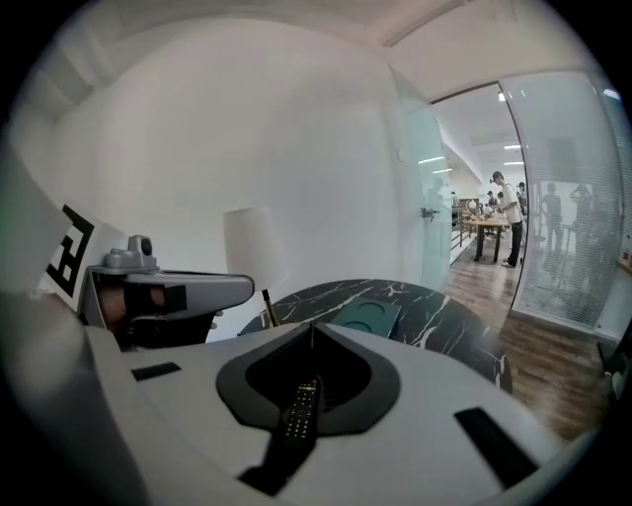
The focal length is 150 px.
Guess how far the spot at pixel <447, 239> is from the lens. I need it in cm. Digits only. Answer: 129.4
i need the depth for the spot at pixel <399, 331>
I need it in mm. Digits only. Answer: 372
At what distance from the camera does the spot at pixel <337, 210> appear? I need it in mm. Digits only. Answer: 748
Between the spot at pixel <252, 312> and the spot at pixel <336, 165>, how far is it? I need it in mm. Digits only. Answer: 810
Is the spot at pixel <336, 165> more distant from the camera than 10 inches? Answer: yep
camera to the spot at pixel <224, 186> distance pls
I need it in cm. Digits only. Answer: 50.6
